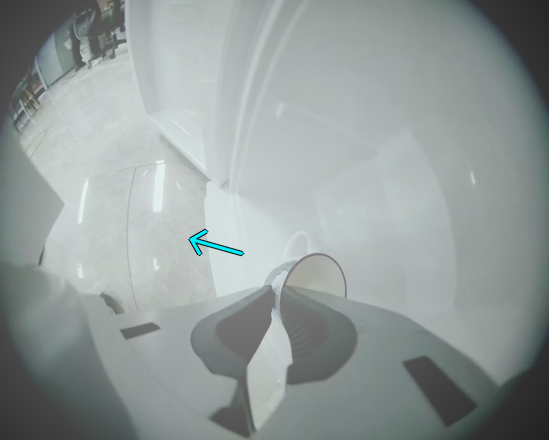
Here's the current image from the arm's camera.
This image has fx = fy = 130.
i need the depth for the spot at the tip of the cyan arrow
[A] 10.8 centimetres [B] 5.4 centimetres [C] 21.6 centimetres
C
